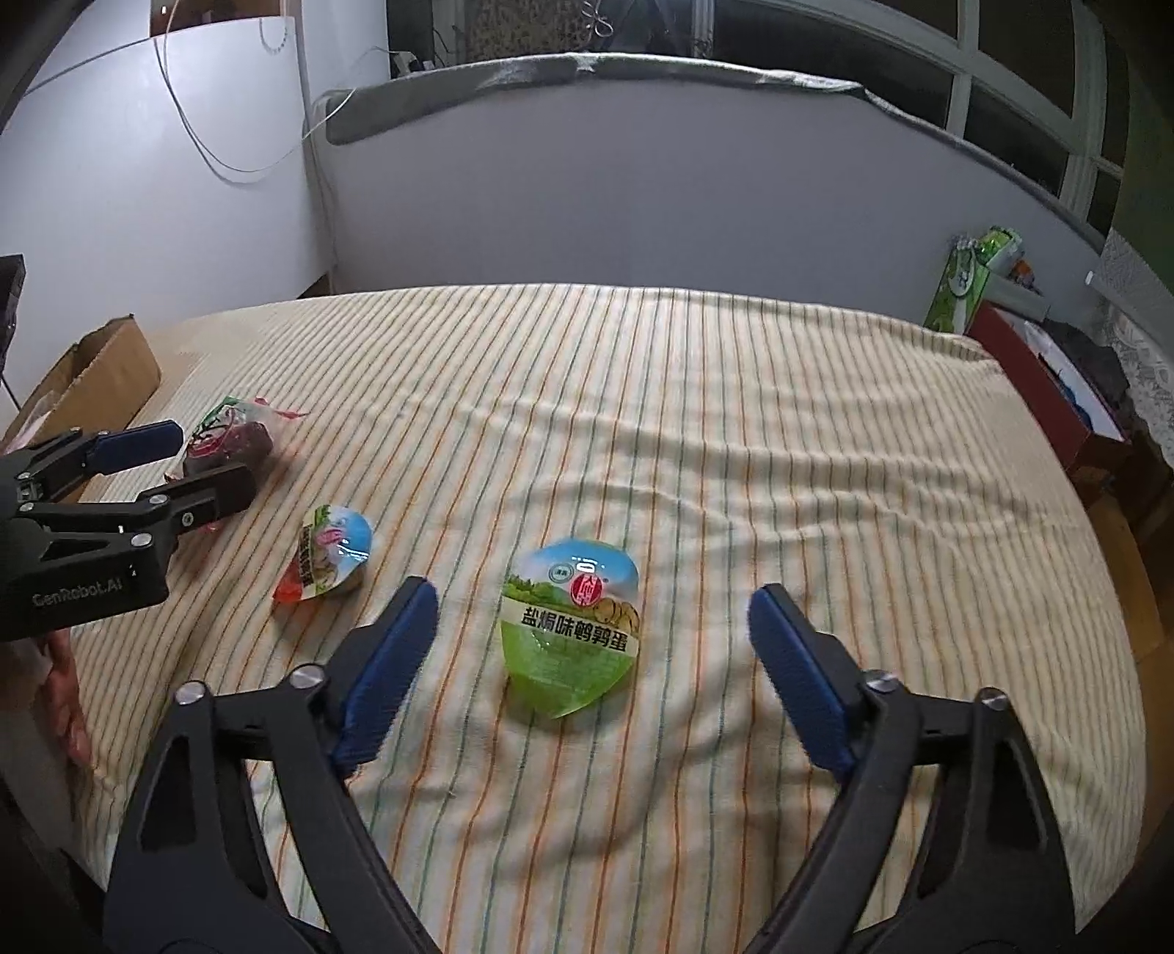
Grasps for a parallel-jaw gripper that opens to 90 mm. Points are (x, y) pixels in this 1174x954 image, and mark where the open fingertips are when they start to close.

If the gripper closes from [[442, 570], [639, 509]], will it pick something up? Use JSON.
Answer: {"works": false, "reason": "slips"}

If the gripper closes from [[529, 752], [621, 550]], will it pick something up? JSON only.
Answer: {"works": false, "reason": "slips"}

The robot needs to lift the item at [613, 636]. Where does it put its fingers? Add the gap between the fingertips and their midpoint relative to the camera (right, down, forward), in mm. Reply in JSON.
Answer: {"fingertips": [[470, 628], [674, 635]], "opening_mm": 59, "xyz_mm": [-5, 49, 122]}

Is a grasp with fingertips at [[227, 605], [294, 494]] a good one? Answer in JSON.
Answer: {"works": false, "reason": "misses"}

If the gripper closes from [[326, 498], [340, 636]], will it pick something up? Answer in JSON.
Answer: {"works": true}

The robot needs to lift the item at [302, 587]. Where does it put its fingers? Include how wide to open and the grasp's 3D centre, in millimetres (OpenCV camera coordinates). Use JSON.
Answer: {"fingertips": [[309, 632], [361, 500]], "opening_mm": 56, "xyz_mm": [-89, 34, 138]}

